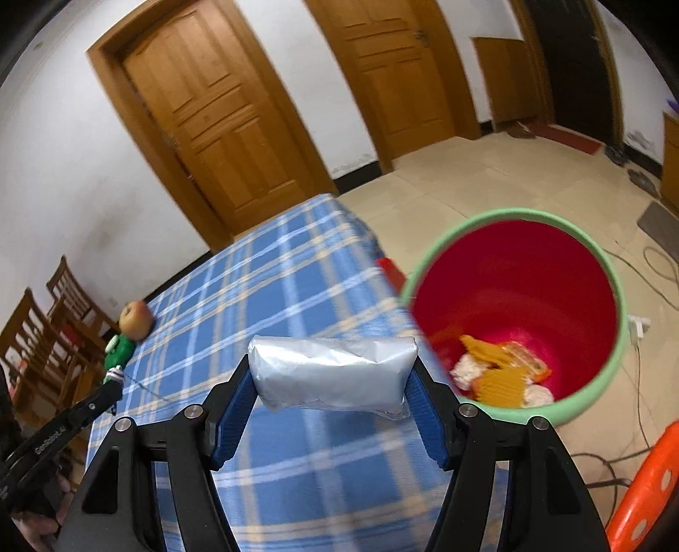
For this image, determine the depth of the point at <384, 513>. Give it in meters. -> It's 0.109 m away.
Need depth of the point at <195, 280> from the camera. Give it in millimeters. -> Roughly 431 mm from the viewpoint.
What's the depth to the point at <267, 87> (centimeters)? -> 130.9 cm or so.
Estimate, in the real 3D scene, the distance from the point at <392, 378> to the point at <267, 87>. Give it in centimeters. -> The distance is about 188.7 cm.
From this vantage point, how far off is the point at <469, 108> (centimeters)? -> Its depth is about 148.3 cm.
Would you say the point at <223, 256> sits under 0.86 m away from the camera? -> yep
